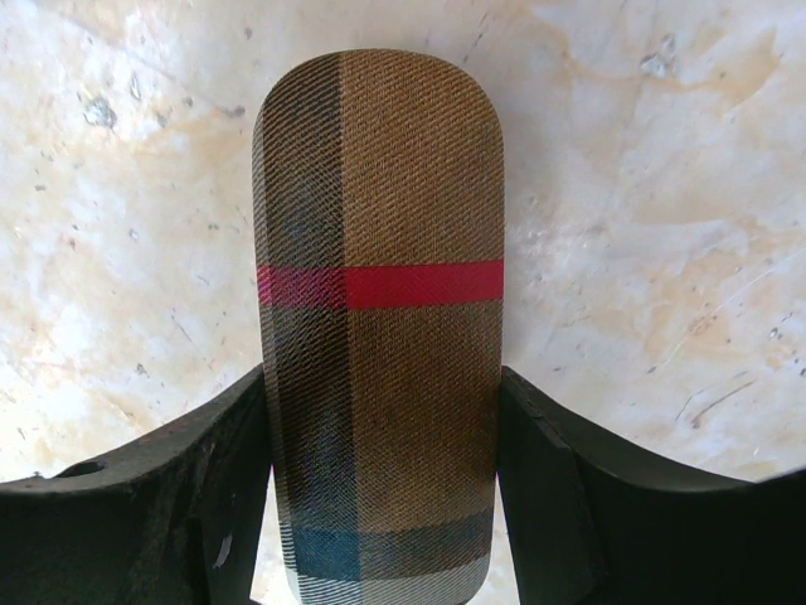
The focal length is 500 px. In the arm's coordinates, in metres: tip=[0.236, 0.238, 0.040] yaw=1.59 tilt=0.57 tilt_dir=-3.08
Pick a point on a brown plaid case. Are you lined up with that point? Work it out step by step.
Brown plaid case: pixel (377, 189)
Spot straight below the gripper: (390, 373)
Gap right in the picture ~ -0.002 m
Gap up in the picture ~ 0.055 m
Picture right, in the arm's axes = (cos(yaw), sin(yaw)) = (cos(1.59), sin(1.59)) = (-0.019, 1.000)
Picture up, in the arm's axes = (-sin(yaw), cos(yaw)) = (-1.000, -0.019)
Move = gap right * picture right + gap up * picture up = -0.002 * (-0.019, 1.000) + 0.055 * (-1.000, -0.019) = (-0.055, -0.003) m
New position = tip + move = (0.236, 0.238) + (-0.055, -0.003) = (0.181, 0.235) m
Distance to move = sqrt((-0.055)**2 + (-0.003)**2) = 0.055 m
Lined up (within 0.02 m)? 0.055 >= 0.02, so no
